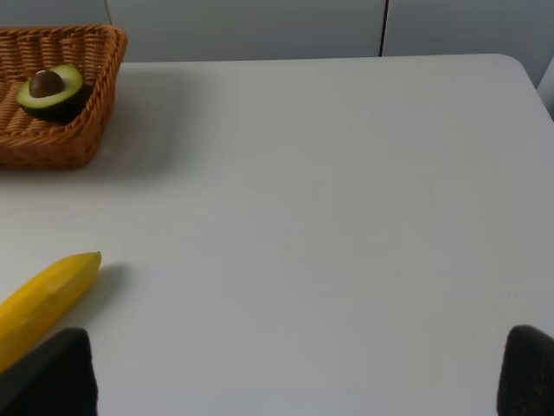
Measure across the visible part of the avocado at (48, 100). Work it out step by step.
True span ≈ 6.9 cm
Endpoints: (31, 115), (80, 74)
Span in the image = √((80 − 31)² + (115 − 74)²) = 64 px
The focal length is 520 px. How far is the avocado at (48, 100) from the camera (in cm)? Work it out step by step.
Distance from the camera = focal length × true span ÷ span in the image = 520 × 6.9 ÷ 64 = 56.1 cm
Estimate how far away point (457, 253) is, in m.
0.452
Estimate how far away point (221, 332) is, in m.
0.407
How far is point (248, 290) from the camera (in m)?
0.431
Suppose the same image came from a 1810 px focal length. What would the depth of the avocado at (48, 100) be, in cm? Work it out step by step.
Distance from the camera = focal length × true span ÷ span in the image = 1810 × 6.9 ÷ 64 = 195.1 cm
